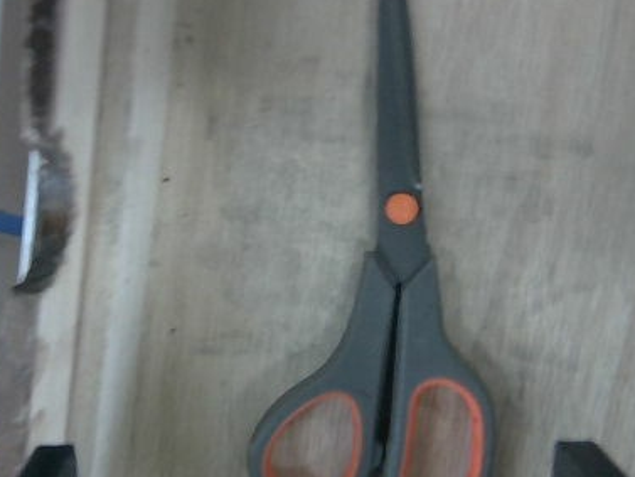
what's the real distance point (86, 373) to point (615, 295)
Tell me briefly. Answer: Between point (86, 373) and point (615, 295), the distance is 16.5 centimeters.
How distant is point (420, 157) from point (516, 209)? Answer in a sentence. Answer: The vector from point (516, 209) to point (420, 157) has a length of 3.4 centimeters.
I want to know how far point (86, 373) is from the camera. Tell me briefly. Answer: Point (86, 373) lies at roughly 22.9 centimeters from the camera.
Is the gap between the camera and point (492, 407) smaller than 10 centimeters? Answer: no
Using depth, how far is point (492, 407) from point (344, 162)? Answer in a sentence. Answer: The real-world distance between point (492, 407) and point (344, 162) is approximately 9.1 centimeters.
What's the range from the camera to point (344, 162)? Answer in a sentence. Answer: The distance between the camera and point (344, 162) comes out to 25.3 centimeters.
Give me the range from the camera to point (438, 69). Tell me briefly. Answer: Point (438, 69) sits 24.8 centimeters from the camera.
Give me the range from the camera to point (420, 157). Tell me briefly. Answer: From the lens, point (420, 157) is about 25.2 centimeters away.
